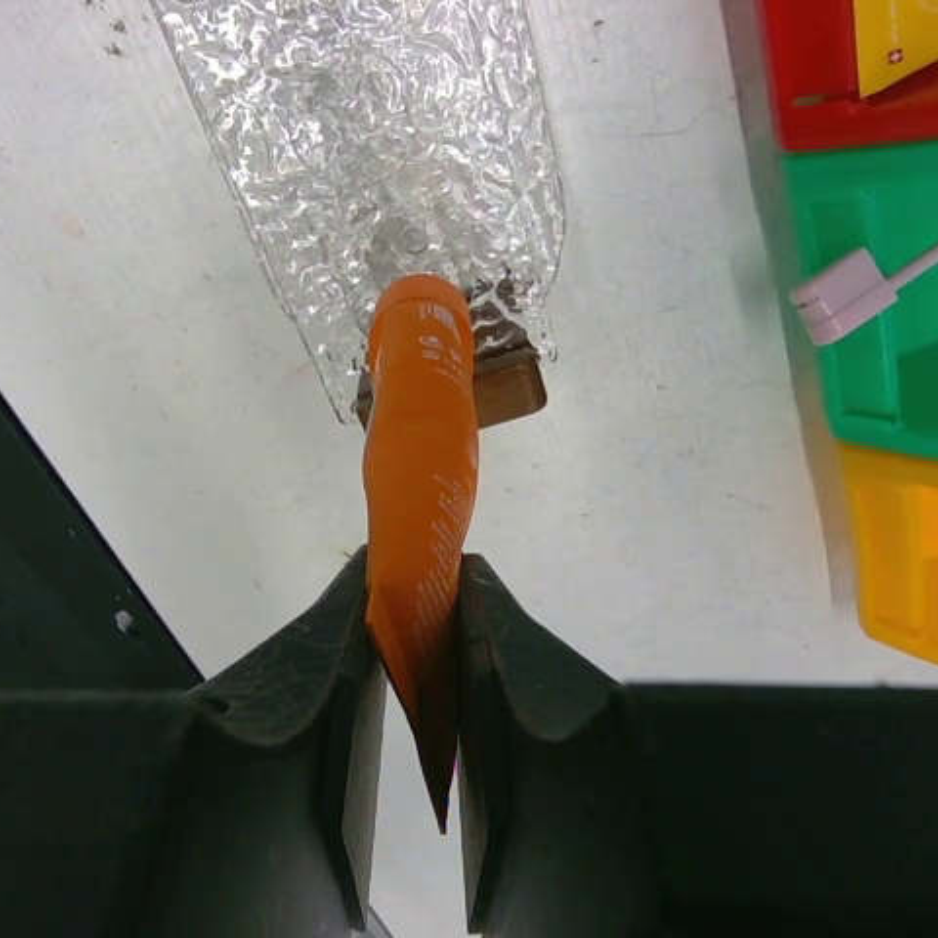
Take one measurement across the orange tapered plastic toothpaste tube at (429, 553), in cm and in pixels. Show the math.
Real size ≈ 1.6 cm
Opposite edges: (370, 553), (462, 553)
Apparent size = 462 - 370 = 92 px
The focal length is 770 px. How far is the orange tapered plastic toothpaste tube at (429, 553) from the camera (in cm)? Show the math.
Distance from the camera = focal length * real size / apparent size = 770 * 1.6 / 92 = 13.4 cm
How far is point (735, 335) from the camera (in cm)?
32.1
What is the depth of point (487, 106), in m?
0.207
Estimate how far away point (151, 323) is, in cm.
31.2
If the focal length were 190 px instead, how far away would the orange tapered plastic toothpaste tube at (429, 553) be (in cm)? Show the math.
Distance from the camera = focal length * real size / apparent size = 190 * 1.6 / 92 = 3.3 cm
